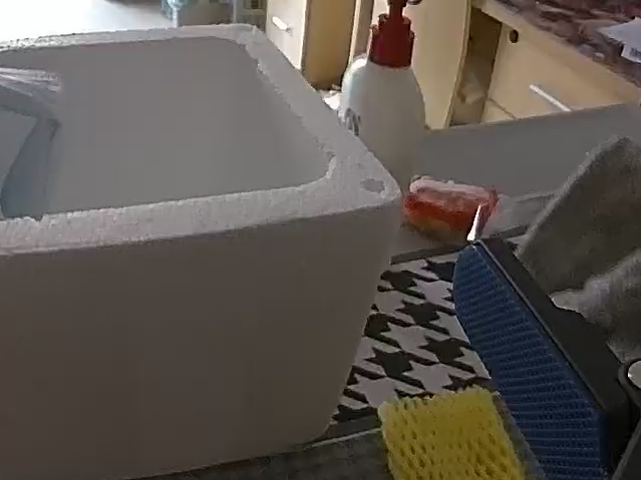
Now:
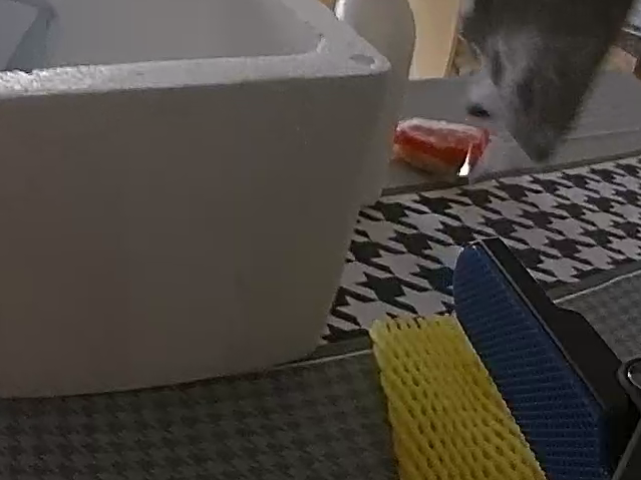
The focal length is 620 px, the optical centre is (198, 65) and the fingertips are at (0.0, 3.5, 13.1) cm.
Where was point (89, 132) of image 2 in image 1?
[98, 279]
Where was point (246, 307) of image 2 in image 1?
[255, 405]
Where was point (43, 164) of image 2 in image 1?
[54, 306]
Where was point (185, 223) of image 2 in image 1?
[193, 345]
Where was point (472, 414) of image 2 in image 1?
out of view
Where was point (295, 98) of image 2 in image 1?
[305, 234]
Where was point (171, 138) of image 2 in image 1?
[178, 279]
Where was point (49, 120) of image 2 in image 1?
[62, 271]
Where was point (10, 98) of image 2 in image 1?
[22, 253]
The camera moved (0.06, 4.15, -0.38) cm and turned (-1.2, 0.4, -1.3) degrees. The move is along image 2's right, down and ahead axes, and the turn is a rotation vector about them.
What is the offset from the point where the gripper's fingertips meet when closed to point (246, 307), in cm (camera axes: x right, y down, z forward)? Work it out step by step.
Same point in image 1: (255, 405)
Lens distortion: too large to triangulate
Estimated depth ≈ 24.3 cm
Right of the camera ≈ 2.0 cm
Down from the camera ≈ 10.1 cm
From the fingertips = (right, down, depth) − fingertips = (2.0, 10.1, 24.3) − (0.0, 3.5, 13.1) = (2.0, 6.6, 11.2) cm
Between the fingers? no
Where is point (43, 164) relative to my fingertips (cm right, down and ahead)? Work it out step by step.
Same point in image 1: (54, 306)
Lens distortion: too large to triangulate
Estimated depth ≈ 19.0 cm
Right of the camera ≈ -4.9 cm
Down from the camera ≈ 3.2 cm
From the fingertips = (right, down, depth) − fingertips = (-4.9, 3.2, 19.0) − (0.0, 3.5, 13.1) = (-4.9, -0.3, 5.9) cm
Between the fingers? no
